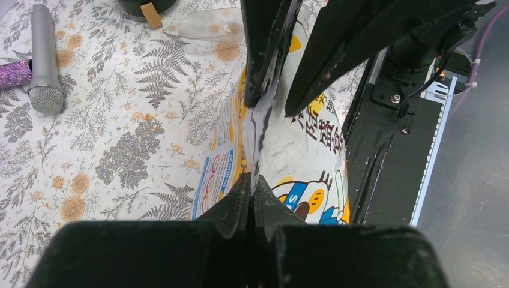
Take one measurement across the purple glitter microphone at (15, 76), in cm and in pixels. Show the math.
Physical size ≈ 3.8 cm
Edge pixels: (13, 63), (17, 85)
Size in pixels = √((17 - 13)² + (85 - 63)²) = 22 px
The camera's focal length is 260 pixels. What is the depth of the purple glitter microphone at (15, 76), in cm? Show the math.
Depth = focal length · physical size / size in pixels = 260 · 3.8 / 22 = 44.9 cm
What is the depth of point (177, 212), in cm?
39.2
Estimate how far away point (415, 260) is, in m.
0.031
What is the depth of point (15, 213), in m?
0.409
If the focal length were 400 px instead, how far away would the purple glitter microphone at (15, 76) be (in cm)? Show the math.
Depth = focal length · physical size / size in pixels = 400 · 3.8 / 22 = 69.1 cm
